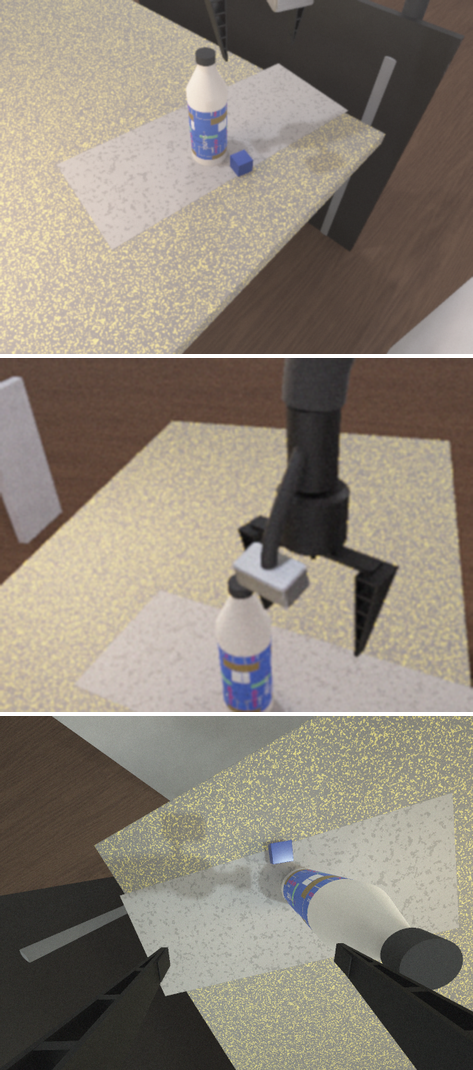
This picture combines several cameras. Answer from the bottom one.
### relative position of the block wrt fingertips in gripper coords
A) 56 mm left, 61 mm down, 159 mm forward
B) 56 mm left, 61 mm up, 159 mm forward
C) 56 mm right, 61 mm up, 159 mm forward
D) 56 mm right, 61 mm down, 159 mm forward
C

